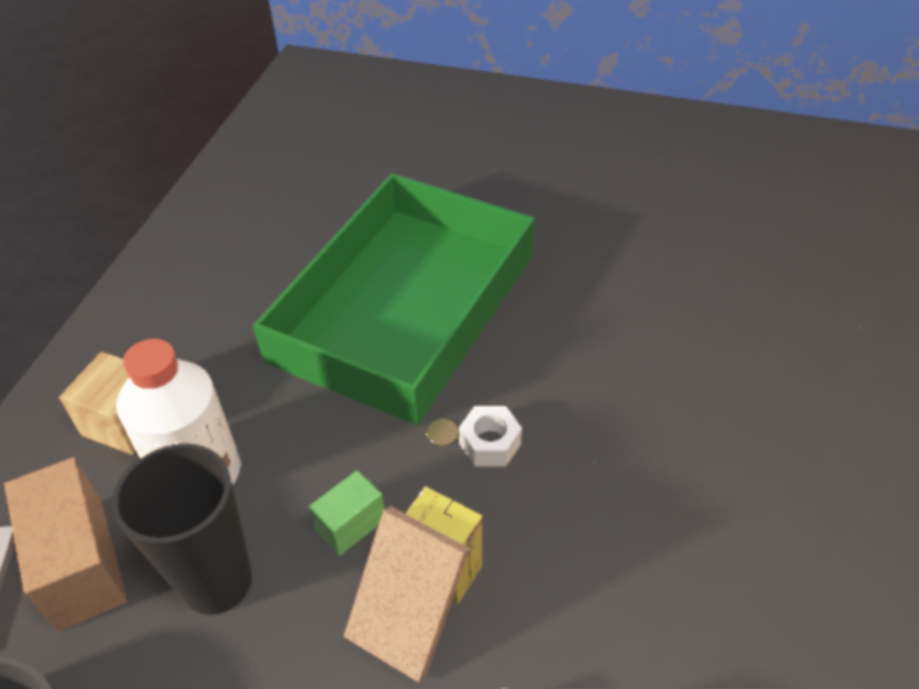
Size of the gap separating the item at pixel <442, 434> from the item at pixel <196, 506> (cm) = 15.2
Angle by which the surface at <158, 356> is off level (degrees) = 0
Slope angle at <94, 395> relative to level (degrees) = 0
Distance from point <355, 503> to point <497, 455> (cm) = 10.8
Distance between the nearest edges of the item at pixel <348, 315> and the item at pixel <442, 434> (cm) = 0.8
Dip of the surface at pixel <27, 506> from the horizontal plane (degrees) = 0
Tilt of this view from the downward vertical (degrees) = 42
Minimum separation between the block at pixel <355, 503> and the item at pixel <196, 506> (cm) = 4.5
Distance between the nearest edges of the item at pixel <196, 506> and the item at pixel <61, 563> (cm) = 2.9
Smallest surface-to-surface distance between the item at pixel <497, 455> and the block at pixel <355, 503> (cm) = 7.5
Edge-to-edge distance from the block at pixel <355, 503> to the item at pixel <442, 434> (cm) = 6.6
